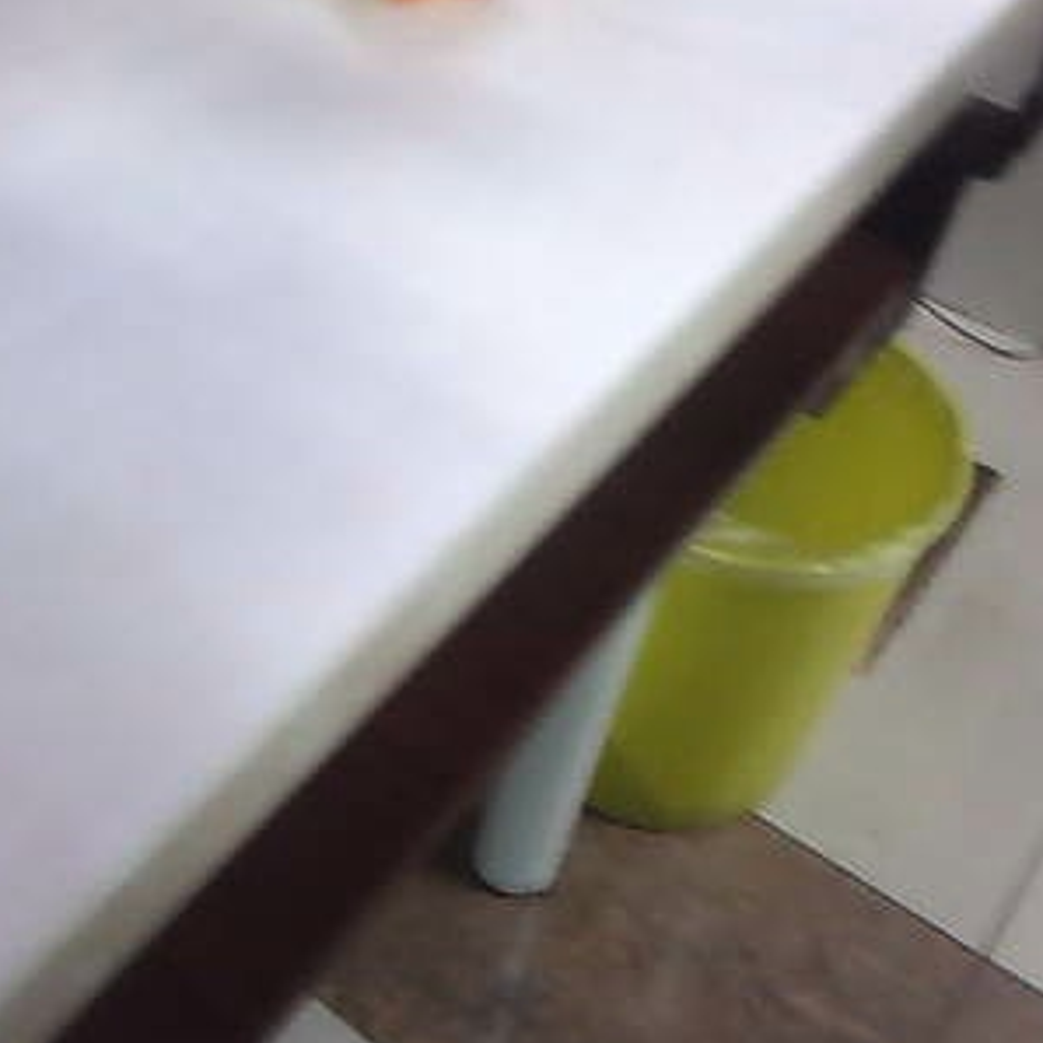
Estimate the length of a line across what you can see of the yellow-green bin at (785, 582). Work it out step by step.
Real span ≈ 34.4 cm
Opposite edges: (629, 821), (927, 367)
Span in the image = √((927 − 629)² + (821 − 367)²) = 543 px
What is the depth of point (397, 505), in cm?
24.7
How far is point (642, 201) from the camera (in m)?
0.306
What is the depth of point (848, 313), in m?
0.447
